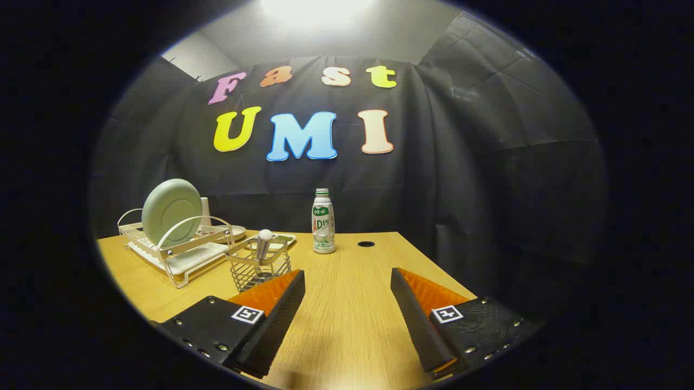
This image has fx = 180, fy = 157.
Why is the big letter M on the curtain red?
The big letter M isn't red; it's light blue.

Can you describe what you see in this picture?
Two black and orange gripper fingers reach over a wooden table holding a bottle, a wire basket and a dish rack with a green plate, in front of a black curtain with colourful letters.

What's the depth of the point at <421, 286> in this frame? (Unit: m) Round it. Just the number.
0.11

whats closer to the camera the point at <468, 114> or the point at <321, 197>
point at <321, 197>

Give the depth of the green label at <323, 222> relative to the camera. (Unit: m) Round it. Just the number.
0.47

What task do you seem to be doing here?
I seem to be about to handle something on the table, perhaps the bottle or the items by the rack, but the exact task isn't clear yet.

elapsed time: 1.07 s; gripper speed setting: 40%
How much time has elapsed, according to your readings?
The elapsed time is 1.07 s.

